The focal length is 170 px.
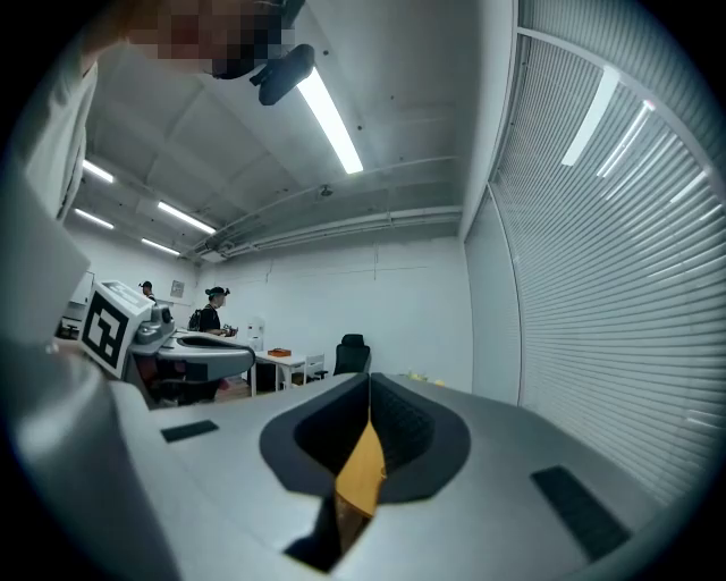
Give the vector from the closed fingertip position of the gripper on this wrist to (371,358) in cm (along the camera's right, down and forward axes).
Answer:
(8.2, 99.1, 237.5)

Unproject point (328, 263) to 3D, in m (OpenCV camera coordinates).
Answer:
(-0.717, -0.473, 3.155)

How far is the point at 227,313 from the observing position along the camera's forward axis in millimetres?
3852

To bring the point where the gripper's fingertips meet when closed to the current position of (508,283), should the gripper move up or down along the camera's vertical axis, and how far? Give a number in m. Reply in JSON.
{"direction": "up", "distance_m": 0.096}

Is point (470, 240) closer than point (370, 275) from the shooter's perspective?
Yes

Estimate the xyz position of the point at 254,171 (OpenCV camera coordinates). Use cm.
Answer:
(-212.5, -222.6, 253.8)

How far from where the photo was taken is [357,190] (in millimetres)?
2538

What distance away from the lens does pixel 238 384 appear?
2730 millimetres

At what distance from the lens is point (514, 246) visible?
0.930 meters

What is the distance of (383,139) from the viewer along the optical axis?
6.632 ft

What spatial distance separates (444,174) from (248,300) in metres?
4.711

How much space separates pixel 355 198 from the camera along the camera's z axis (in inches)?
116.35

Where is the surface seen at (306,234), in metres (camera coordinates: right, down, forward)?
(-1.058, -0.969, 2.869)

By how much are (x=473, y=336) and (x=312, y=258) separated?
3047 millimetres

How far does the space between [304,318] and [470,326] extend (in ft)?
8.877

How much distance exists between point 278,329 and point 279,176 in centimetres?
299.9

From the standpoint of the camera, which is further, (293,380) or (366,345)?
(366,345)

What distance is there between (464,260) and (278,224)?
3807mm

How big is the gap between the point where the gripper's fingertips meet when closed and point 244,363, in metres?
0.141

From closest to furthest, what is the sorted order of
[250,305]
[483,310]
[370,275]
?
[483,310]
[370,275]
[250,305]

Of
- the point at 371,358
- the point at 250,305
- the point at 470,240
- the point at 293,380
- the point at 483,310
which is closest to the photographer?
the point at 483,310

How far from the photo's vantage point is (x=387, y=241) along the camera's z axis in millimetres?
2896

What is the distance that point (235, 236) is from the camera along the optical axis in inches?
145.81

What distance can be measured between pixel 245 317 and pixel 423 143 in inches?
193.49

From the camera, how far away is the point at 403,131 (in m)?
1.874

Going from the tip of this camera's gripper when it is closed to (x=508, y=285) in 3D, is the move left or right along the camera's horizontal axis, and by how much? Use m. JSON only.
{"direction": "right", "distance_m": 1.042}

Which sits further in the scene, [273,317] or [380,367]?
[273,317]
